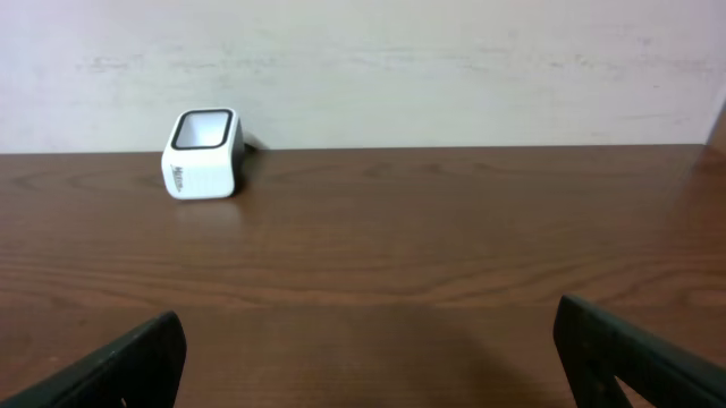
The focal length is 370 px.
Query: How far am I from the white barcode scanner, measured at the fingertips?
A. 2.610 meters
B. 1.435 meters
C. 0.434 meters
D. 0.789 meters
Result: C
